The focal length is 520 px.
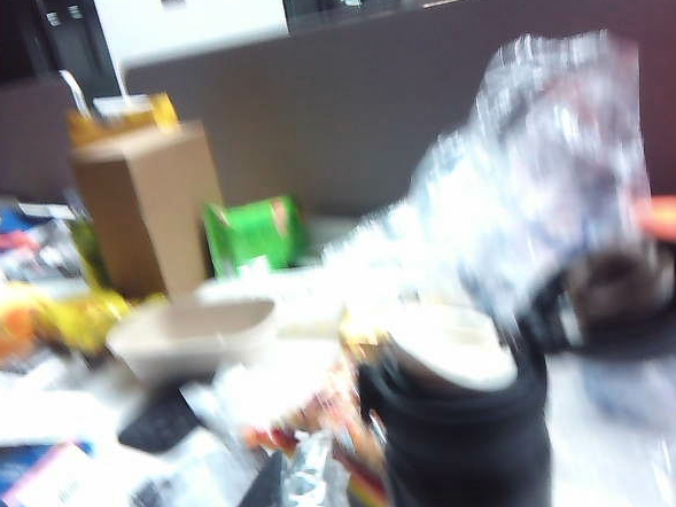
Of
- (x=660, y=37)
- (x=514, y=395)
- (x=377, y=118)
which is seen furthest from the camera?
(x=377, y=118)

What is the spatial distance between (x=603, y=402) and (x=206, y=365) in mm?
369

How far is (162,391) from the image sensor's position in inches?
21.61

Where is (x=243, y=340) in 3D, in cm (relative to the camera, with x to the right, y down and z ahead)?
(-9.5, 8.8, 52.8)

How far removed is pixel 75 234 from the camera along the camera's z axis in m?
0.767

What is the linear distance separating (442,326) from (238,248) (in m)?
0.580

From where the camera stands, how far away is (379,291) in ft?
1.883

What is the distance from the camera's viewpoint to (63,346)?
2.062 ft

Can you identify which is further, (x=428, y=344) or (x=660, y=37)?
(x=660, y=37)

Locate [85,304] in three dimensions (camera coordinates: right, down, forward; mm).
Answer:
(-302, 61, 629)

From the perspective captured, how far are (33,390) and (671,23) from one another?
766 mm

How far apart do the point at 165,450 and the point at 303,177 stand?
500 mm

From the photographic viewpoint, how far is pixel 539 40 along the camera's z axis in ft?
1.909

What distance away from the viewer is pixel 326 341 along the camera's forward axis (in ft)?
2.005

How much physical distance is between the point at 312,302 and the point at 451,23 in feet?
1.233

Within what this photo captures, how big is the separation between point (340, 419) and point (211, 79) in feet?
2.254

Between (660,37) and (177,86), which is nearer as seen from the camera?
(660,37)

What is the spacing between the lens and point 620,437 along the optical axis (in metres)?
0.391

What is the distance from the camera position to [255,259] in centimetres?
77.0

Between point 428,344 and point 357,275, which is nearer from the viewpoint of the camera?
point 428,344

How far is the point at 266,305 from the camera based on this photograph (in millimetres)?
607

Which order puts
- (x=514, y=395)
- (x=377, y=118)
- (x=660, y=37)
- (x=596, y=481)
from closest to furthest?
(x=514, y=395) < (x=596, y=481) < (x=660, y=37) < (x=377, y=118)

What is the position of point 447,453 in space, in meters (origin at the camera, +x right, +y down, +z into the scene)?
(0.034, 0.063, 0.164)
